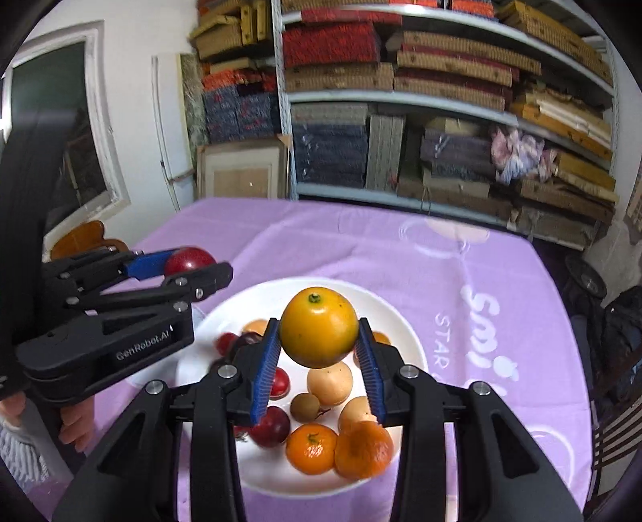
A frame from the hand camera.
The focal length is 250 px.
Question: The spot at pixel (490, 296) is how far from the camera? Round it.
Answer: About 32 cm.

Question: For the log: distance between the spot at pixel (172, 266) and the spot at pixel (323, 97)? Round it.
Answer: About 119 cm.

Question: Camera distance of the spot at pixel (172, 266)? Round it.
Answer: About 15 cm.

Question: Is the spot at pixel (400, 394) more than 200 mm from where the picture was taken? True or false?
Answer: False.

